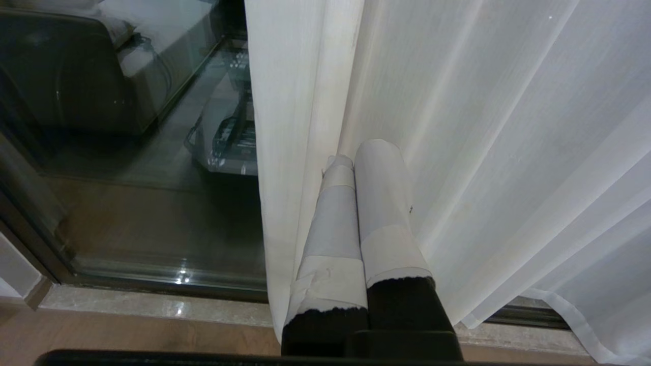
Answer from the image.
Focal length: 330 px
1. Compute the depth of the surface at (x=516, y=166) in camera coordinates. [millimetres]
687mm
2. Is the surface at (x=508, y=319) or is the surface at (x=497, y=120) the farther one from the camera?
The surface at (x=508, y=319)
3. The surface at (x=508, y=319) and the pale stone sill at (x=152, y=307): distance, in millimetres?
1318mm
4. How far away from the viewer does the pale stone sill at (x=152, y=307) sit, in millimetres?
1145mm
5. Who is nearer to the camera, the surface at (x=246, y=210) or the surface at (x=574, y=296)?
The surface at (x=246, y=210)
6. Distance from the surface at (x=273, y=28) to the surface at (x=246, y=210), in millimetres?
583mm
7. Camera distance of the surface at (x=273, y=28), in millimetres?
414mm
8. What's the depth to the surface at (x=159, y=301), in millimetres?
1161mm
